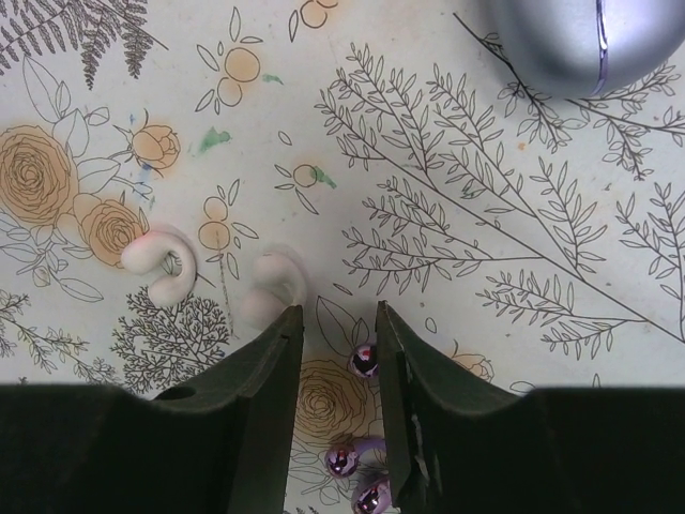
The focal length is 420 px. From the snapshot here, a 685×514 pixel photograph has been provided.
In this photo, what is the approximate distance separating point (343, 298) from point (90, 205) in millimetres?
106

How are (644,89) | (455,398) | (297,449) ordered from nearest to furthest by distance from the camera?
(455,398) → (644,89) → (297,449)

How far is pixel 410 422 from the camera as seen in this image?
0.077 meters

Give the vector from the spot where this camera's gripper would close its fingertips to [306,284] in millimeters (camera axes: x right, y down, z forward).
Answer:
(-12, -11, 7)

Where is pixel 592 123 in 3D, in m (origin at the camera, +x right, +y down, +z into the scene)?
(0.077, -0.043, 0.129)

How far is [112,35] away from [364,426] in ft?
0.564

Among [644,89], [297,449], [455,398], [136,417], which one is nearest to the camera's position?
[136,417]

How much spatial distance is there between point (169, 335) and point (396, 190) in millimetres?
108

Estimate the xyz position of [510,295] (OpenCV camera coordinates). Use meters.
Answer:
(0.057, 0.011, 0.144)

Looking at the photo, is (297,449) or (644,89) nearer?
(644,89)

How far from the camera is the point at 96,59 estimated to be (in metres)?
0.151

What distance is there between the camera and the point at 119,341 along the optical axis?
17.5cm

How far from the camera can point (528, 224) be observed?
0.453 ft

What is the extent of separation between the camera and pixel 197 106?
0.149m

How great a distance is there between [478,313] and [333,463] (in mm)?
80

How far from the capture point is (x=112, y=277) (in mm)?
170

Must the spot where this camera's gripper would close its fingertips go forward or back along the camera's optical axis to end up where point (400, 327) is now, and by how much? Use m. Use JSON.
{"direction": "back", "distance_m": 0.029}

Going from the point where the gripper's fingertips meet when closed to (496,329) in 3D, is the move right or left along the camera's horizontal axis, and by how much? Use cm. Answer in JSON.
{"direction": "right", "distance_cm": 5.5}

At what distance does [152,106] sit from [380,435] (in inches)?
5.92

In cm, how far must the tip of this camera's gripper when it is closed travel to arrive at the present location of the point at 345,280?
1.3

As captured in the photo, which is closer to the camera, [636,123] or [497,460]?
[497,460]

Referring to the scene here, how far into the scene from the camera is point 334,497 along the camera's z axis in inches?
6.83

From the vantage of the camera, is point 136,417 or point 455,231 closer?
point 136,417

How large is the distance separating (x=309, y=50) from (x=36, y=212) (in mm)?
128

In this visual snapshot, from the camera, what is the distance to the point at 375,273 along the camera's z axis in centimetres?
15.1

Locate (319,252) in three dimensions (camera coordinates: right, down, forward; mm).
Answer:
(-8, -3, 152)

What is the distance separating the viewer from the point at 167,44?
0.478ft
